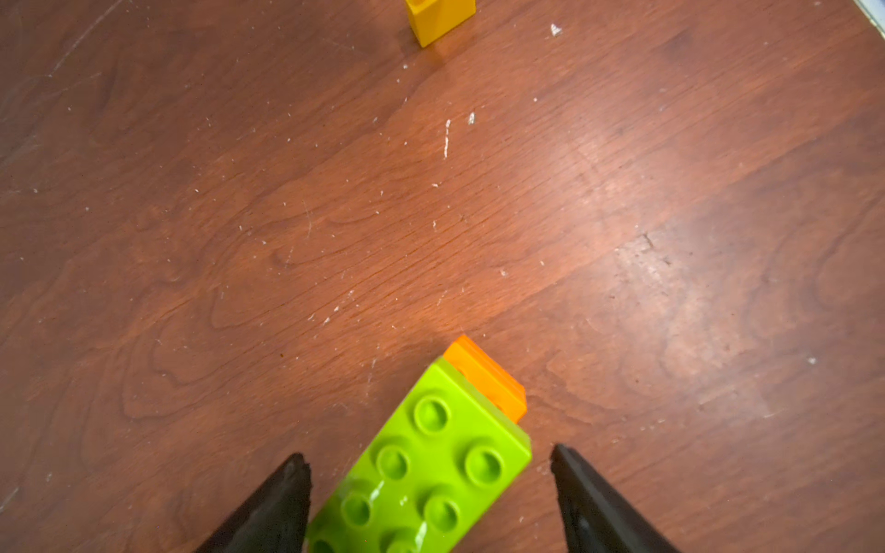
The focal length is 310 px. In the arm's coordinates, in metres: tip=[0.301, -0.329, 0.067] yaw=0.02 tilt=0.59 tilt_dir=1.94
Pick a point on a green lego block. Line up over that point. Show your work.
Green lego block: at (432, 470)
Where the gripper would land: (436, 460)
Gap right in the image ≈ 0.003 m
Gap up in the image ≈ 0.005 m, after correcting for the viewing angle (in raw pixels, the point is below the landing spot)
Image right, in the arm's axes = (cos(yaw), sin(yaw)) = (cos(0.02), sin(0.02)) = (1.000, 0.020)
Image up, in the arm's axes = (-sin(yaw), cos(yaw)) = (-0.020, 1.000)
Move = gap right * image right + gap up * image up = 0.003 * (1.000, 0.020) + 0.005 * (-0.020, 1.000) = (0.003, 0.005) m
Goal = tip + move = (0.301, -0.329) + (0.003, 0.005) = (0.304, -0.324) m
Length of the move = sqrt(0.003^2 + 0.005^2) = 0.006 m
Lined up before the move (within 0.02 m)? 0.006 < 0.02, so yes
